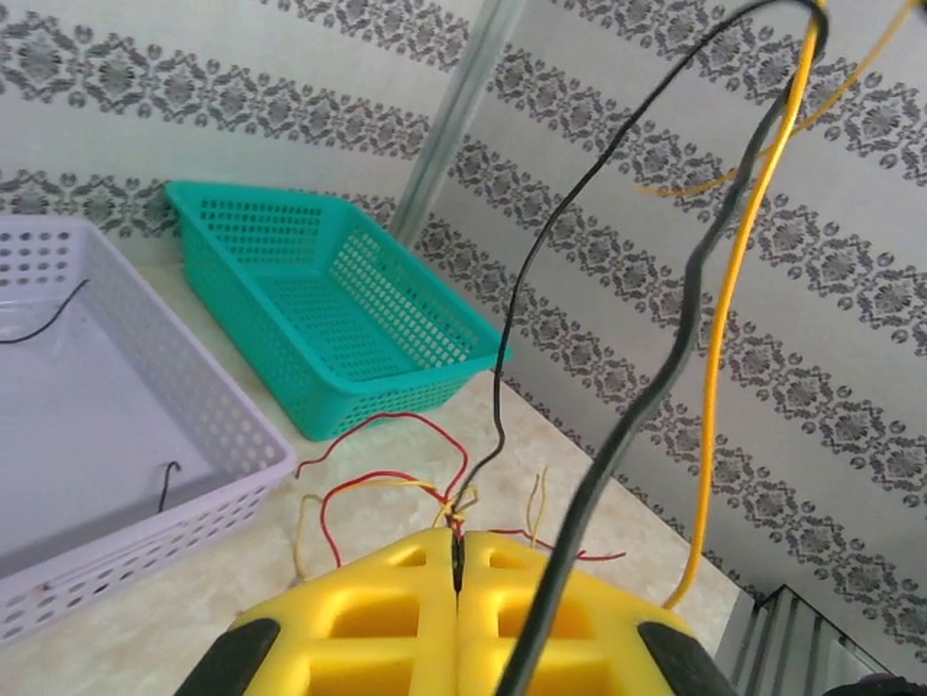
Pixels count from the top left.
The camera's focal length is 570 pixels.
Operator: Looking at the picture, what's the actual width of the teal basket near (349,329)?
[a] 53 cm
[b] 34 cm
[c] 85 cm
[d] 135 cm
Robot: [b] 34 cm
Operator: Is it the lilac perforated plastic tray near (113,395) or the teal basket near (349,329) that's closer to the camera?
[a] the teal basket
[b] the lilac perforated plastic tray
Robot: [b] the lilac perforated plastic tray
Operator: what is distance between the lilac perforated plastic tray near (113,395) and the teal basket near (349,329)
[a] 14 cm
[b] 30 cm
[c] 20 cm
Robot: [b] 30 cm
